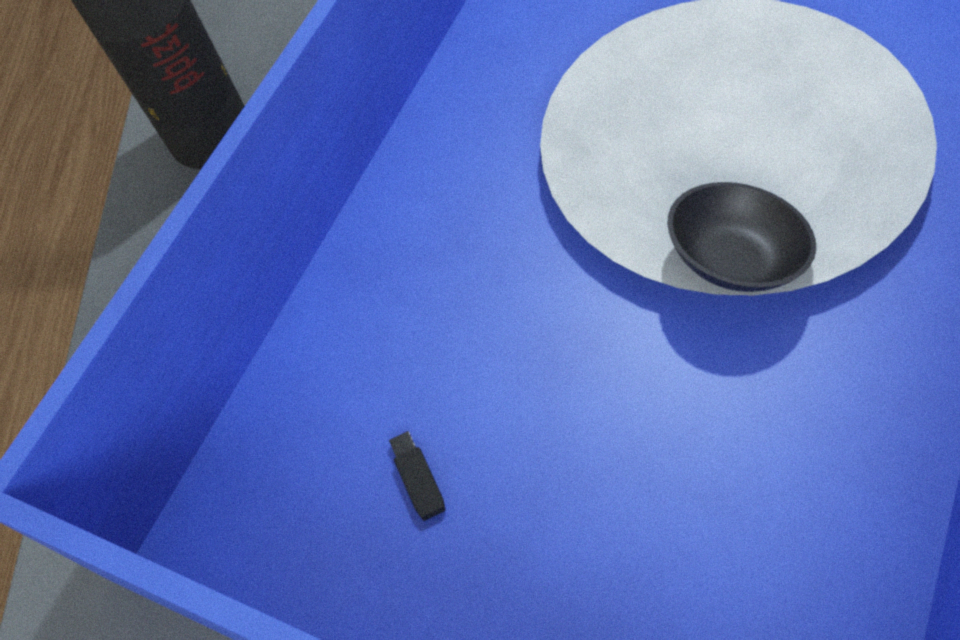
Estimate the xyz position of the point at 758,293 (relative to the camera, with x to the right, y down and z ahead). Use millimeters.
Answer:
(151, -14, 507)

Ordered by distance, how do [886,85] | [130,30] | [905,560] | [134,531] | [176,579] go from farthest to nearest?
1. [886,85]
2. [130,30]
3. [134,531]
4. [905,560]
5. [176,579]

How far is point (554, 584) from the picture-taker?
18.17 inches

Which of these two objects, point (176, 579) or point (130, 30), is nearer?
point (176, 579)

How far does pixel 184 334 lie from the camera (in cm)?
48.3

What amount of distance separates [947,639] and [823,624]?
0.060 metres

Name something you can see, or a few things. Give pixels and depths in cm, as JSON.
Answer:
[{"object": "bowl", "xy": [741, 236], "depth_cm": 52.8}, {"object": "plug", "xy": [417, 477], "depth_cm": 49.0}]

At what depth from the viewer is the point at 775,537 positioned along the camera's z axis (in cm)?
45.8

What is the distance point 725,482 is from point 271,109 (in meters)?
0.306

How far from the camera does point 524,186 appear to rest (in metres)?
0.586

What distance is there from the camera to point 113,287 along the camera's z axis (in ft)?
1.954

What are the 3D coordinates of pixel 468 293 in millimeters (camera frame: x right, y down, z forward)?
(-7, -16, 553)

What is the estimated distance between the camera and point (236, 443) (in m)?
0.525

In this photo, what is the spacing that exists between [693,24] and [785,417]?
27.8 cm

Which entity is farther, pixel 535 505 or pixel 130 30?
pixel 130 30

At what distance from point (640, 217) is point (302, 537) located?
26.4cm

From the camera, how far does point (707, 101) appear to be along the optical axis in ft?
1.950

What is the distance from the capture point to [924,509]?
45.5cm
